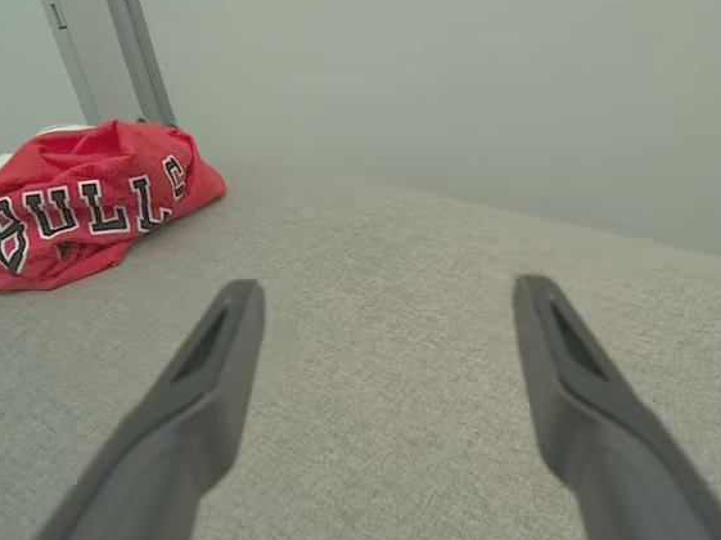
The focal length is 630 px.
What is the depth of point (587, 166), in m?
0.644
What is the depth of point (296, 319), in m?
0.337
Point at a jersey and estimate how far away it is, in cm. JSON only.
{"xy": [77, 205], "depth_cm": 40.3}
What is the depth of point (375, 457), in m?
0.255
